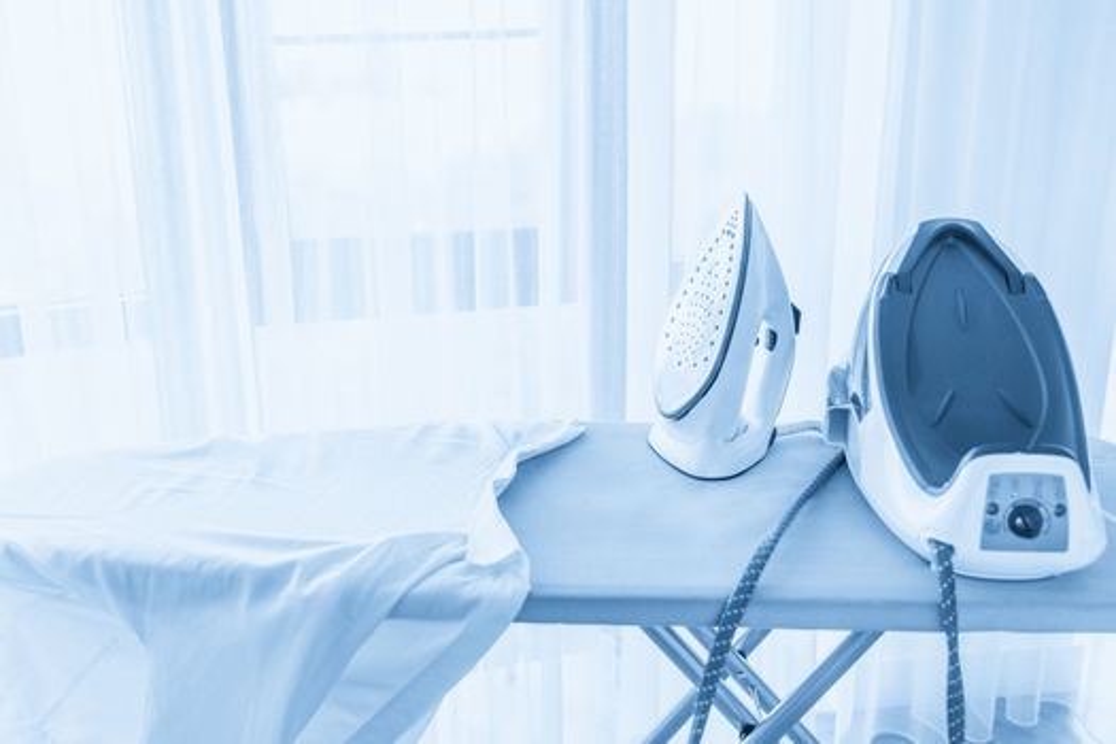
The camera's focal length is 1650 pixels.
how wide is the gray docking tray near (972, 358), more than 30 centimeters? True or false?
false
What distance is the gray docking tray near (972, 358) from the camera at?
roughly 1427 millimeters
